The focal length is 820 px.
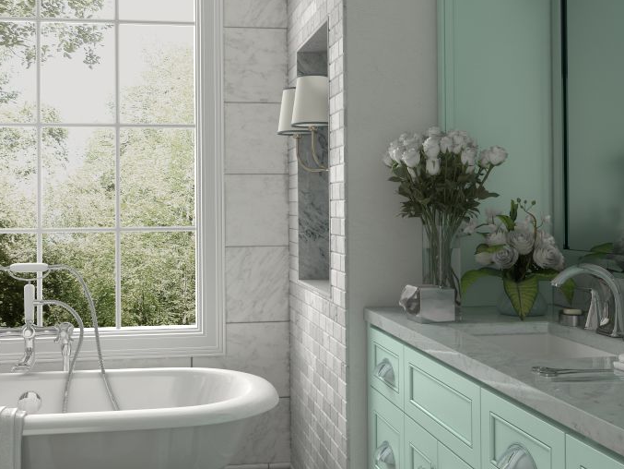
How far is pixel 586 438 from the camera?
5.12ft

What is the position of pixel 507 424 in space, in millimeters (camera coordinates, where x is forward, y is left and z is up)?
(1847, -431, -417)

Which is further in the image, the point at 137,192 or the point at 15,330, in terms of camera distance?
the point at 137,192

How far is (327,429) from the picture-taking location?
334 centimetres

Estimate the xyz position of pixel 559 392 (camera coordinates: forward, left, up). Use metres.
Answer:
(1.66, -0.49, -0.31)

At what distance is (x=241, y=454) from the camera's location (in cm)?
418

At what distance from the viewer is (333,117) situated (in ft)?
10.3

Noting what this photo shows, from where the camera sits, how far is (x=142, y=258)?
904 centimetres

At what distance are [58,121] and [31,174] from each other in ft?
2.12

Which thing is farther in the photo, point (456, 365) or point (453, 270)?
point (453, 270)

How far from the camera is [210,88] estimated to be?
161 inches

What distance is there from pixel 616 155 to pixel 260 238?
1.95m

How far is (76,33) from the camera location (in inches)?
347

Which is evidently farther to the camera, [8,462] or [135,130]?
[135,130]

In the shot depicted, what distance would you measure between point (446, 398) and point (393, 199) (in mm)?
981

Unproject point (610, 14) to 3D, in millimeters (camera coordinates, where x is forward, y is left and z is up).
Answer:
(2699, -979, 722)

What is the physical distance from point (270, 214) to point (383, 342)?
1517mm

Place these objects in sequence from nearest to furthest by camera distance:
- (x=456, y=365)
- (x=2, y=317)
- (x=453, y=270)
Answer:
(x=456, y=365), (x=453, y=270), (x=2, y=317)

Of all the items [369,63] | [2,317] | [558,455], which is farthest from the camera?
[2,317]

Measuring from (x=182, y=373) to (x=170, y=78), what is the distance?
19.2 ft

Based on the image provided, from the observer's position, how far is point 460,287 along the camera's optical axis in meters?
2.82

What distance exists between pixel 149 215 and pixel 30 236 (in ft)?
4.28

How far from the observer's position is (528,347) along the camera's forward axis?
266 centimetres
